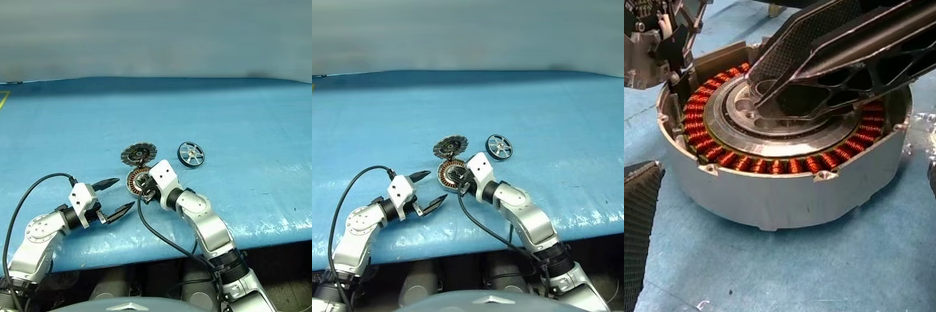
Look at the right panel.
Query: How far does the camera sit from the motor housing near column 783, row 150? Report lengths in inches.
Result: 5.3 in.
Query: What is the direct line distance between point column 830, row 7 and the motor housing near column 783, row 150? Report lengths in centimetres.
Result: About 5.5 cm, straight-line.
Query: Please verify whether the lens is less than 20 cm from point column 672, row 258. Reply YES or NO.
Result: YES.
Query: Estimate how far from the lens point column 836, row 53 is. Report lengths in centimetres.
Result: The camera is 12.6 cm from point column 836, row 53.
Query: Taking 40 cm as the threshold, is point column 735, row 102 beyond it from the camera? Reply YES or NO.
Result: NO.
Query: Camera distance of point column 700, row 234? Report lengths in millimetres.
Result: Looks like 143 mm.
